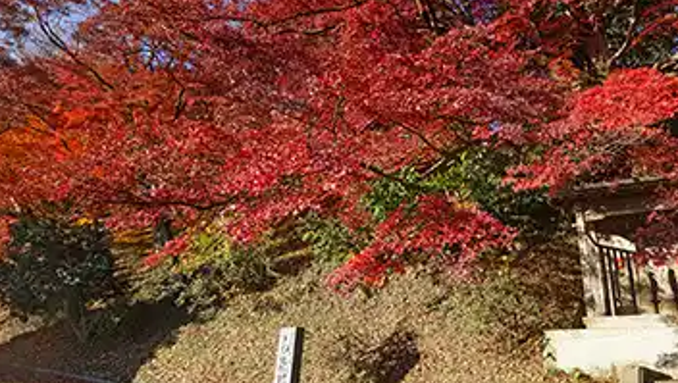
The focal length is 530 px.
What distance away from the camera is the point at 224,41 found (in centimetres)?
792

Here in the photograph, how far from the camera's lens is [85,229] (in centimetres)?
1128

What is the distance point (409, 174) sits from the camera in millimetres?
8287

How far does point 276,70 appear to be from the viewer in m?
7.63

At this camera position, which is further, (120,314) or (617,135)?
(120,314)

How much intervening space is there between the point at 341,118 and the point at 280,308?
4.92 metres

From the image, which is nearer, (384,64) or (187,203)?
(384,64)

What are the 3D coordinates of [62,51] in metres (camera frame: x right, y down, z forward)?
(-6.13, -3.14, 11.68)

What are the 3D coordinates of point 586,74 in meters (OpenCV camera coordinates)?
(3.62, -1.73, 7.70)

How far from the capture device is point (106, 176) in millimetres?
8346

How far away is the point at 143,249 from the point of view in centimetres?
1520

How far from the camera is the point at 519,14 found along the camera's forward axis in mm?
6803

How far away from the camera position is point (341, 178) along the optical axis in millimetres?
5821

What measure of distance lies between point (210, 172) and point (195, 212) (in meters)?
1.62

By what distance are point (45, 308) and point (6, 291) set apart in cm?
83

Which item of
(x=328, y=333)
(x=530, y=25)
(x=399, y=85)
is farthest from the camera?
(x=328, y=333)

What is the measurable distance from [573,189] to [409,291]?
3.14 metres

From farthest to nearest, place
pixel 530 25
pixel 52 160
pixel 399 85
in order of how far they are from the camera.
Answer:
pixel 52 160, pixel 530 25, pixel 399 85

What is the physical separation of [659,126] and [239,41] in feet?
19.8

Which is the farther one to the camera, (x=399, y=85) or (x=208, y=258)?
(x=208, y=258)

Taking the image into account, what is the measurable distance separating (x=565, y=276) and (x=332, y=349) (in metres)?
3.59

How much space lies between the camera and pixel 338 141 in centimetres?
565

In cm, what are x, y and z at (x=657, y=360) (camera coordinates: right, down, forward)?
(338, 178, 582)
